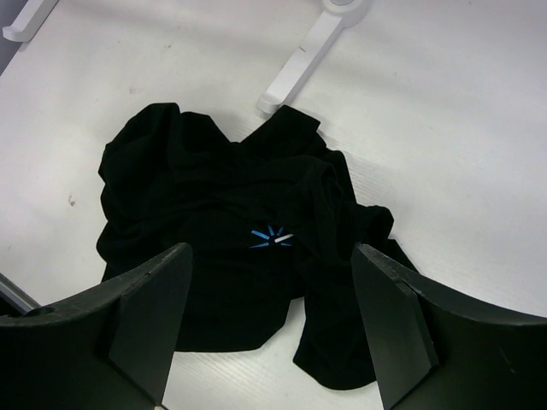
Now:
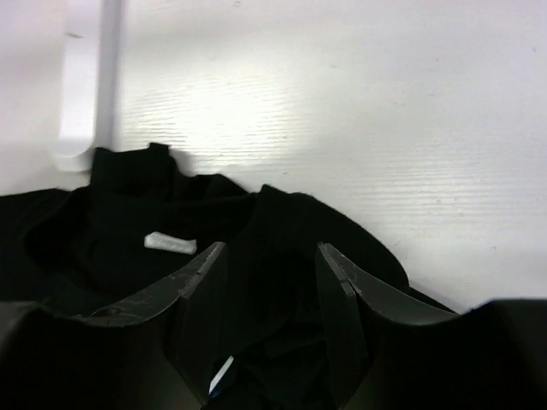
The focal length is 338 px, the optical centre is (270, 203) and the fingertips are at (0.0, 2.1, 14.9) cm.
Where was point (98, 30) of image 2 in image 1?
[316, 52]
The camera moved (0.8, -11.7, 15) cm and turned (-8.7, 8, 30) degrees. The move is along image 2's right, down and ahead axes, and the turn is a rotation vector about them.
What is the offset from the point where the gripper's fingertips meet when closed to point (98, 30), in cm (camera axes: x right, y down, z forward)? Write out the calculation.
In image 1: (316, 52)
Lens distortion: small
With the camera's turn undone = (316, 52) rotated by (8.7, -8, -30) degrees = (169, -4)
Shift in x = 169 - 98 = 71 px
Pixels from centre = 169 - 270 = -101 px
Depth = (focal length * move right - pixels from centre * move ahead) / shift = (338 * 0.8 - (-101) * 15) / 71 = (270.4 - (-1515)) / 71 = 1785.4 / 71 = 25.1 cm
Right of the camera ~ -12.9 cm
Down from the camera ~ -13.0 cm
Offset = (right, down, depth) - fingertips = (-12.9, -13.0, 25.1) - (0.0, 2.1, 14.9) = (-12.9, -15.1, 10.2) cm
Between the fingers? no
